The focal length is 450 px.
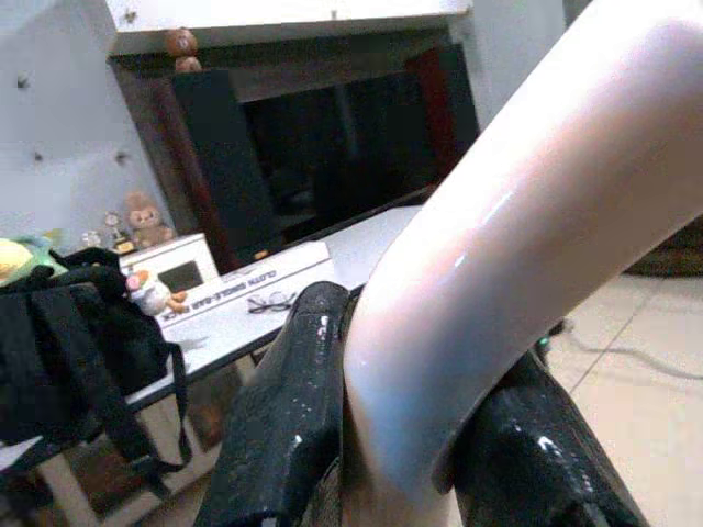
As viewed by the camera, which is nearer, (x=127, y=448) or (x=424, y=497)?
(x=424, y=497)

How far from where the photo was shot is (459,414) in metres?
0.062

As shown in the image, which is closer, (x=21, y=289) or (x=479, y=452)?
(x=479, y=452)

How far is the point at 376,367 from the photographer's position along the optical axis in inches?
2.48

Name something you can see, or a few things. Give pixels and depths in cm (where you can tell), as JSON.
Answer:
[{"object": "broom handle", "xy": [526, 240]}, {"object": "black bag", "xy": [77, 339], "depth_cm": 63.5}]

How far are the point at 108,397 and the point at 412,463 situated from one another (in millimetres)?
715

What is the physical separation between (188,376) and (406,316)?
82.1 centimetres

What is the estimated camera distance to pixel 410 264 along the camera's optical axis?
0.202 ft

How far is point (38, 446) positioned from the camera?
0.651 metres

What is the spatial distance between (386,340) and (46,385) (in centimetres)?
68.7

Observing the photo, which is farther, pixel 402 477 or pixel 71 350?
pixel 71 350

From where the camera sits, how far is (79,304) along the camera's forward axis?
2.178 feet

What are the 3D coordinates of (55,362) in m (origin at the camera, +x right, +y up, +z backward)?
(-0.407, -0.141, -0.613)

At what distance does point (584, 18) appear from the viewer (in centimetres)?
6.2

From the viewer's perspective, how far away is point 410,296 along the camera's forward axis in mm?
60

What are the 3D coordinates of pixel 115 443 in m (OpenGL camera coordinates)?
(-0.347, -0.269, -0.657)

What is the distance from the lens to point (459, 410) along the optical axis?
6.2 cm
